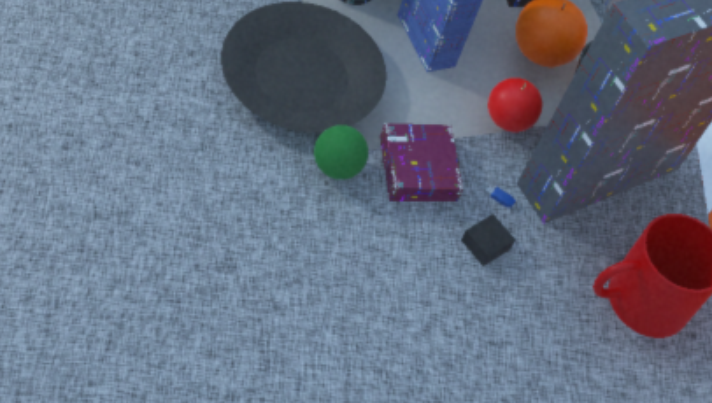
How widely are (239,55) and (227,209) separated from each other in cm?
19.2

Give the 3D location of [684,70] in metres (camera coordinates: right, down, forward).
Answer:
(0.315, -0.125, 1.188)

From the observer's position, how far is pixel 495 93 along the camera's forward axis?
137.5 cm

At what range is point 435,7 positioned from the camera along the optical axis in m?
1.370

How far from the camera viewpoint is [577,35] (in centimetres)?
141.8

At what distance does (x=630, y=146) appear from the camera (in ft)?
4.205

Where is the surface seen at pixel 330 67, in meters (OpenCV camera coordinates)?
(-0.028, -0.150, 1.399)

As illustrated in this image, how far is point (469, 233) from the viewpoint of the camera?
1293 mm

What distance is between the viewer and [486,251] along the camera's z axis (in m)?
1.285

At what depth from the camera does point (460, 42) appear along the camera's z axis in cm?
140.1

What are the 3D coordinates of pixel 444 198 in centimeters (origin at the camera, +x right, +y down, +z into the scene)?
(9.4, -0.3, 132.8)

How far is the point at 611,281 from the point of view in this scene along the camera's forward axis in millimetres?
1312

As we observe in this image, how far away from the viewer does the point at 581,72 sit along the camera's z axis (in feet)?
3.929
